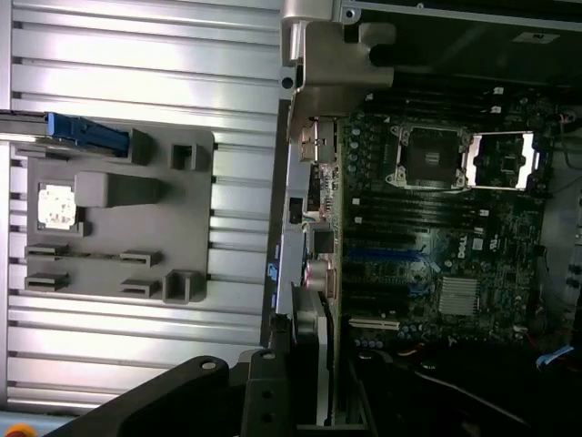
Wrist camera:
Compute the depth of point (138, 48) in camera coordinates. Give it in centimeters.

about 42 cm

What's the distance to the gpu at pixel (316, 364) from the camera position in centimeters?

about 12 cm

which is nearer, point (234, 403) or point (255, 254)

point (234, 403)

Tell me how far into the scene point (556, 175) sits, measured from the camera. Give it in centimeters.

about 42 cm

Camera-to-point (416, 25) range in centimeters?

about 28 cm

How much is the distance from point (234, 403) to the gpu at pixel (316, 364) in centimeters?

about 3 cm

